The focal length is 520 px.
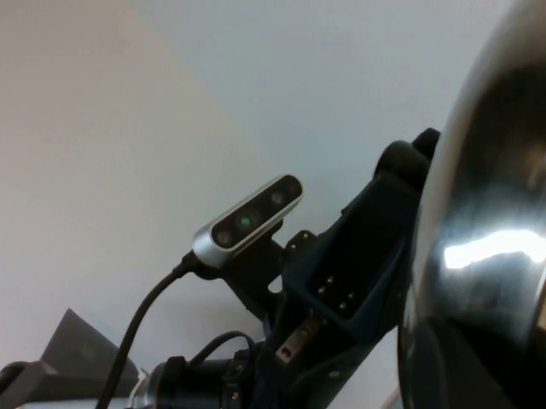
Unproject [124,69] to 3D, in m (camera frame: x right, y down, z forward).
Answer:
(-0.248, -0.247, 0.876)

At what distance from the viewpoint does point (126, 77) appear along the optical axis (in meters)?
0.88

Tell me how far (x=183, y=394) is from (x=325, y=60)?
55.6 centimetres

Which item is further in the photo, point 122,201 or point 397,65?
point 122,201

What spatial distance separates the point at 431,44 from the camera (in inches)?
26.20

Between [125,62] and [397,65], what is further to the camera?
[125,62]

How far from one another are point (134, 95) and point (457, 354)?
865 millimetres

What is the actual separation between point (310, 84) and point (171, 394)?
570 millimetres

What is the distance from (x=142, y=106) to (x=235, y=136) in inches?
6.68

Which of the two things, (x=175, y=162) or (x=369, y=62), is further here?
(x=175, y=162)

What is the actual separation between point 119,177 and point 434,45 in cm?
52.8

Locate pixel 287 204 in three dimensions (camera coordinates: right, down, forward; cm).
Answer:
(0.8, -0.6, 27.1)

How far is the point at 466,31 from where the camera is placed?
63.6 centimetres

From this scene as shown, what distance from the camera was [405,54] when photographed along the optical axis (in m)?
0.69

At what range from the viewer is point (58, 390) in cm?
39.1

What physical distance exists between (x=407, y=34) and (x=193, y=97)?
40.2 centimetres

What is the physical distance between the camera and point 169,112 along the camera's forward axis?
0.91 m

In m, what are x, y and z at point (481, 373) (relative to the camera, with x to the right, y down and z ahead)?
(0.036, 0.027, 0.089)

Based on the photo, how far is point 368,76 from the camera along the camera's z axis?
2.431ft

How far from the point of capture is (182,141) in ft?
3.02

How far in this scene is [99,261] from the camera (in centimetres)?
84.0
